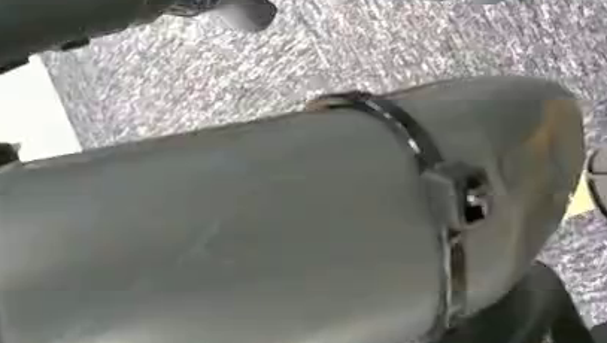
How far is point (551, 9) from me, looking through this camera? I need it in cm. About 55.8 centimetres
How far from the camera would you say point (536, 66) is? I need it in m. About 0.580 metres
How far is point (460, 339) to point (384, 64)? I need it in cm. About 60.7 centimetres
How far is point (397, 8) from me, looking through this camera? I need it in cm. About 66.2 centimetres
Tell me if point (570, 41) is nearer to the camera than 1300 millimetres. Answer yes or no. Yes
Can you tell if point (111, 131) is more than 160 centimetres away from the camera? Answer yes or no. No
